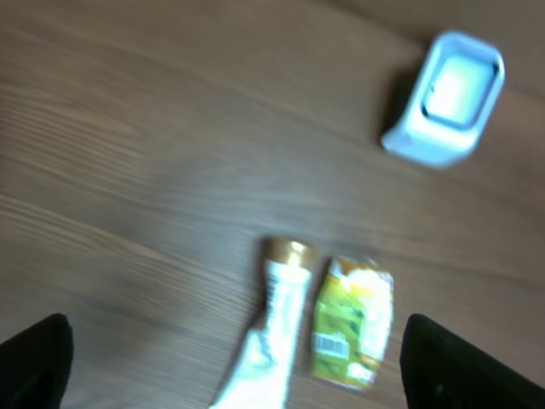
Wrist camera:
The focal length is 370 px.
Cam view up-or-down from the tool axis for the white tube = down
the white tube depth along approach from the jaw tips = 18.4 centimeters
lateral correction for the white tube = right
